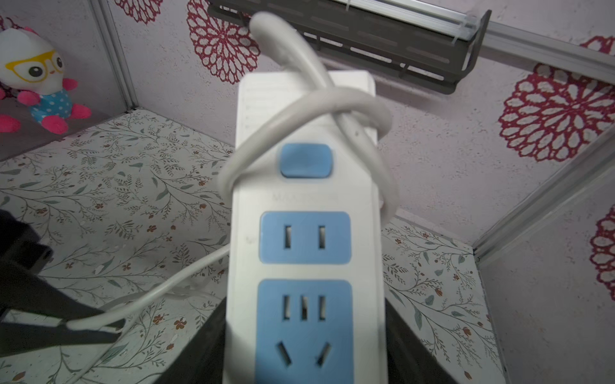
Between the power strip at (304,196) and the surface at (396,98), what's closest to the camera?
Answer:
The power strip at (304,196)
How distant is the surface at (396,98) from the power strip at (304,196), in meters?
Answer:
Approx. 0.503 m
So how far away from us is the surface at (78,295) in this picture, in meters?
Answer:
Approx. 0.346 m
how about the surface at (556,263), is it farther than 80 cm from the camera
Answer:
No
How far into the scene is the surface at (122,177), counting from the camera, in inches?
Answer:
Approx. 20.8 in
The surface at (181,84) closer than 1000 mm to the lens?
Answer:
Yes
